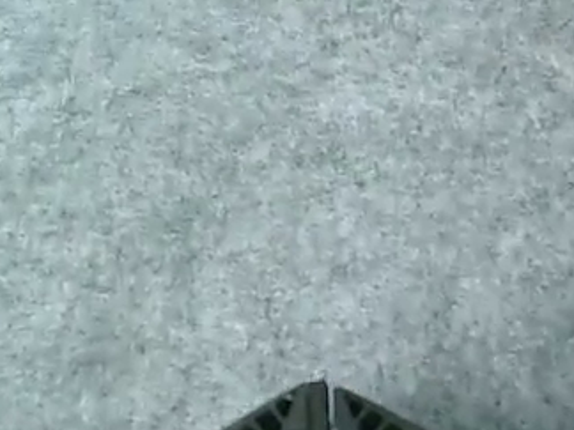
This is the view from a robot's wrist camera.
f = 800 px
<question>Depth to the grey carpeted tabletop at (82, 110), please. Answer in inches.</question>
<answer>8.7</answer>
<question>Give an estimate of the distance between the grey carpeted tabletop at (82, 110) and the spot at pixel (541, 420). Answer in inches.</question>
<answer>5.6</answer>
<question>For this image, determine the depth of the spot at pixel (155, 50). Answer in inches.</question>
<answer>9.1</answer>
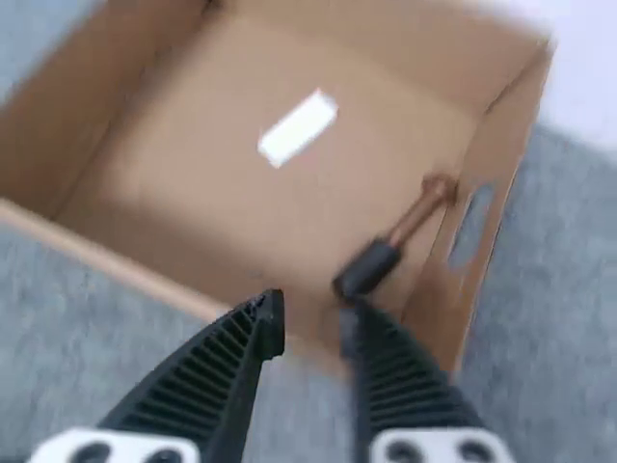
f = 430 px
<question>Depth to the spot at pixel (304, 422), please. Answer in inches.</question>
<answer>8.1</answer>
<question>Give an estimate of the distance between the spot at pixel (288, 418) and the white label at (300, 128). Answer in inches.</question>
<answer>6.0</answer>
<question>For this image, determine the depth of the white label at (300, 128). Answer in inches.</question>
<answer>9.7</answer>
